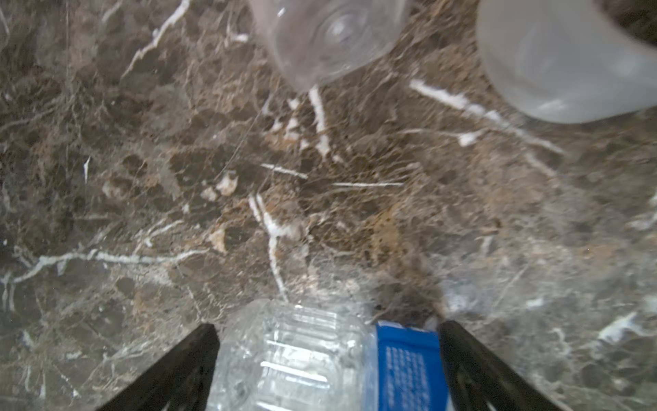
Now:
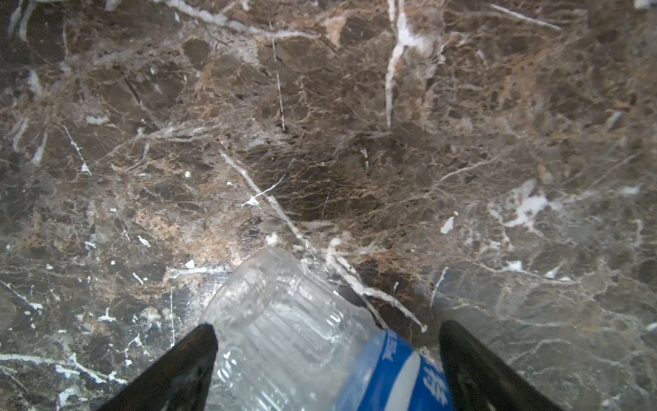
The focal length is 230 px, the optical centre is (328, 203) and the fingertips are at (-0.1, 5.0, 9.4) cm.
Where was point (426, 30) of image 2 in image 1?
[289, 220]
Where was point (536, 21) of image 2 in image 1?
[377, 184]
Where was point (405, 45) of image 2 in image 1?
[277, 236]
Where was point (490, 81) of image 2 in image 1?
[359, 244]
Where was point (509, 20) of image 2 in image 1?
[354, 190]
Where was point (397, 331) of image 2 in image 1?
out of view
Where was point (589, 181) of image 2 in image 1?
[488, 304]
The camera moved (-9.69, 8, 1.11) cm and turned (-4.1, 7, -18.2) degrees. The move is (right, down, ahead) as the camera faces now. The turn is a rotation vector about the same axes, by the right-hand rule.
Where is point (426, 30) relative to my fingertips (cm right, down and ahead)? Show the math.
Same point in image 1: (289, 220)
Lens distortion: small
With the camera's turn undone = (289, 220) rotated by (4.1, -7, 18.2) degrees = (259, 186)
Disparity in x = 259 - 426 = -167 px
Pixels from centre = 259 - 328 = -69 px
Depth = (focal length * move right - pixels from centre * move ahead) / disparity = (230 * (-9.69) - (-69) * 1.11) / (-167) = (-2228.7 - (-76.59)) / (-167) = -2152.11 / (-167) = 12.9 cm
Right of the camera ≈ 5.5 cm
Down from the camera ≈ -9.1 cm
From the fingertips = (right, down, depth) - fingertips = (5.5, -9.1, 12.9) - (-0.1, 5.0, 9.4) = (5.6, -14.1, 3.5) cm
Between the fingers? no
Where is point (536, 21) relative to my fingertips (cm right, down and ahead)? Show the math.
Same point in image 1: (377, 184)
Lens distortion: small
With the camera's turn undone = (377, 184) rotated by (4.1, -7, 18.2) degrees = (355, 180)
Disparity in x = 355 - 536 = -181 px
Pixels from centre = 355 - 328 = 27 px
Depth = (focal length * move right - pixels from centre * move ahead) / disparity = (230 * (-9.69) - 27 * 1.11) / (-181) = (-2228.7 - 29.97) / (-181) = -2258.67 / (-181) = 12.5 cm
Right of the camera ≈ 11.3 cm
Down from the camera ≈ -9.3 cm
From the fingertips = (right, down, depth) - fingertips = (11.3, -9.3, 12.5) - (-0.1, 5.0, 9.4) = (11.4, -14.3, 3.1) cm
Between the fingers? no
